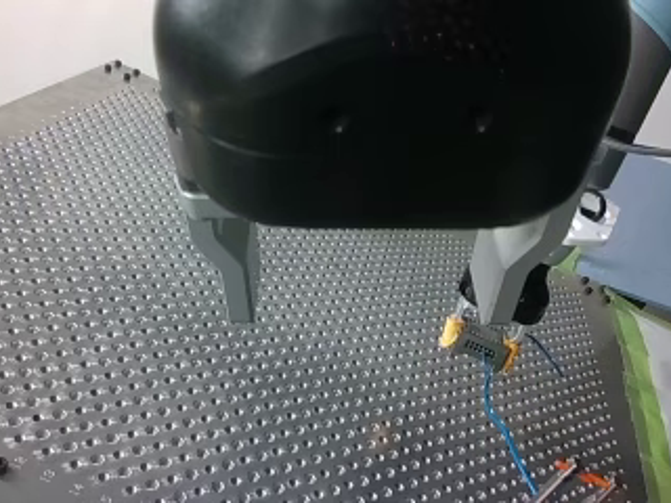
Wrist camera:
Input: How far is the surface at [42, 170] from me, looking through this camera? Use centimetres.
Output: Its depth is about 66.2 cm.
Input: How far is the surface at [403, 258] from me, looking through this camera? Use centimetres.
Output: Its depth is about 80.6 cm.
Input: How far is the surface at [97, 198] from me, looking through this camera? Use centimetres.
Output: Its depth is about 66.1 cm.
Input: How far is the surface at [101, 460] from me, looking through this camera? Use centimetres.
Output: Its depth is about 42.0 cm.
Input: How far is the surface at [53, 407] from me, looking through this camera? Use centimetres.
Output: Its depth is about 43.7 cm.
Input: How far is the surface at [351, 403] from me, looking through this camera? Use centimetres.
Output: Its depth is about 55.6 cm.
